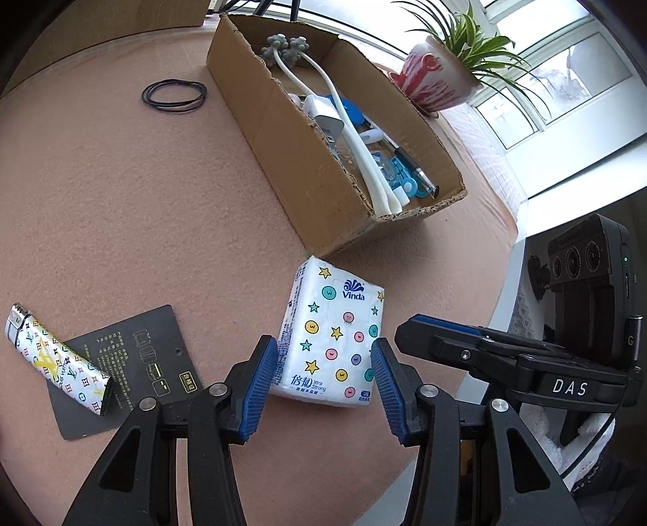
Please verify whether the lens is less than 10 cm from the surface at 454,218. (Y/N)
N
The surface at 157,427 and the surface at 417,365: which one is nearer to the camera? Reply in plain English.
I'd say the surface at 157,427.
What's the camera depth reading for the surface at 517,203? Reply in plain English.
Its depth is about 73 cm.
